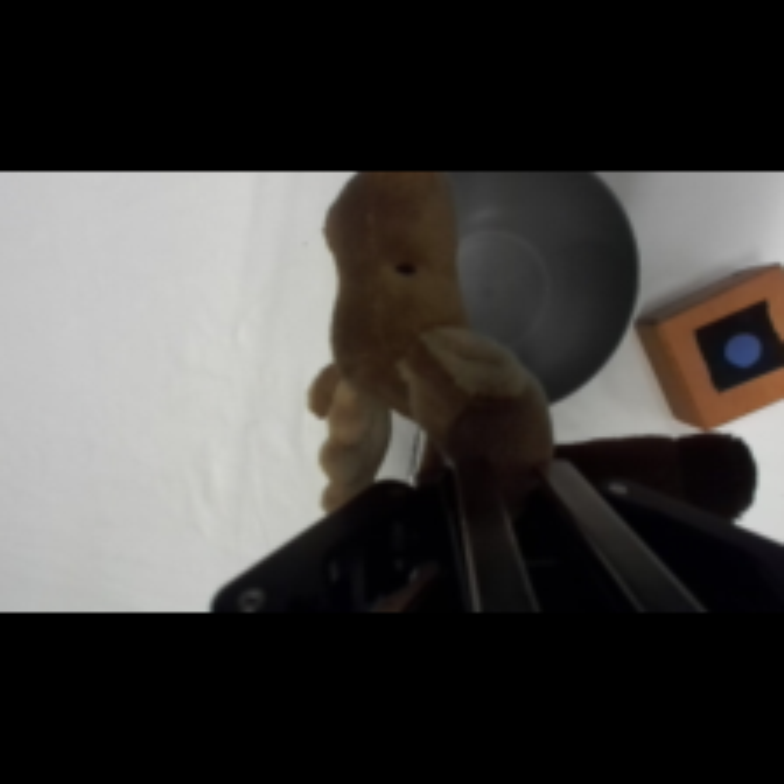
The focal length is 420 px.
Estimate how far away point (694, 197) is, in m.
0.315
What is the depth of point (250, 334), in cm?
36.0
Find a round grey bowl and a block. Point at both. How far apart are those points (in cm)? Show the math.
Round grey bowl: pixel (547, 260), depth ≈ 32.6 cm
Block: pixel (715, 351), depth ≈ 29.4 cm
Difference across the image ≈ 12.8 cm
Depth difference = 32.6 - 29.4 = 3.2 cm
Total distance = √(difference across the image² + depth difference²) = √(12.8² + 3.2²) = 13.2 cm
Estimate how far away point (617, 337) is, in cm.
27.5
